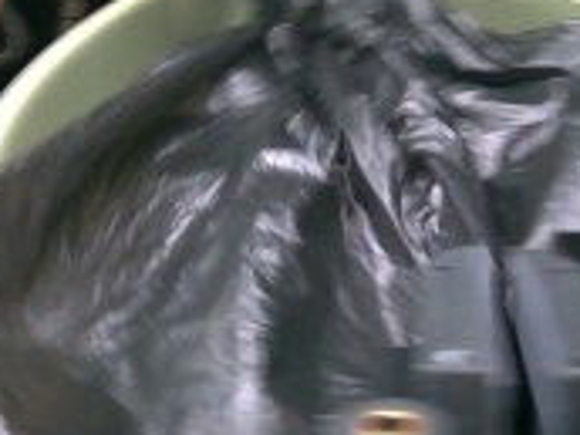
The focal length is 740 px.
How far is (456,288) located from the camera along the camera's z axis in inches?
3.69

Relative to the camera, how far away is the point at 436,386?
0.076 metres

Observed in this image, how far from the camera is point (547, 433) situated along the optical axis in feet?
0.239

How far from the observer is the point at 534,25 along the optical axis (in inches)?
10.50

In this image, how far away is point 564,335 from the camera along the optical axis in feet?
0.253
